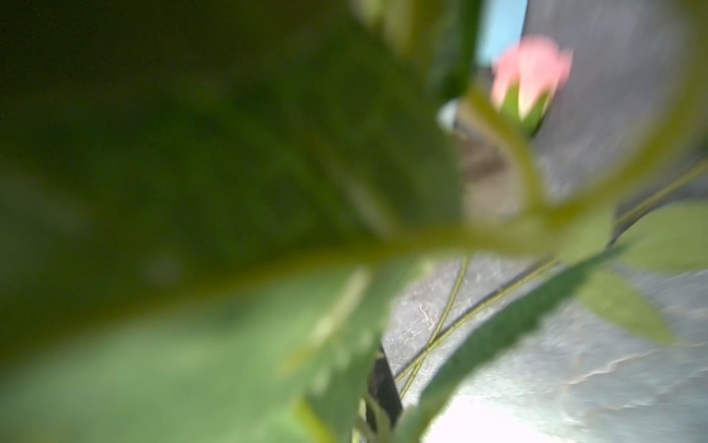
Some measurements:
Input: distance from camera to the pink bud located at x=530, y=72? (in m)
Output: The pink bud located at x=530, y=72 sits about 0.214 m away.
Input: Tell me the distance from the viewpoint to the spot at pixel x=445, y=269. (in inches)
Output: 9.5 in or so.
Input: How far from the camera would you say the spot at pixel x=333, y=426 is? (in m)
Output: The camera is 0.061 m from the spot at pixel x=333, y=426.
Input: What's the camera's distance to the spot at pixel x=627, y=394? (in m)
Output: Roughly 0.166 m.
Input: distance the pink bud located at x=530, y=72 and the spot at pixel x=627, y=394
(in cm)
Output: My estimate is 23.4 cm.
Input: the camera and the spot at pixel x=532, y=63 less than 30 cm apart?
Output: yes
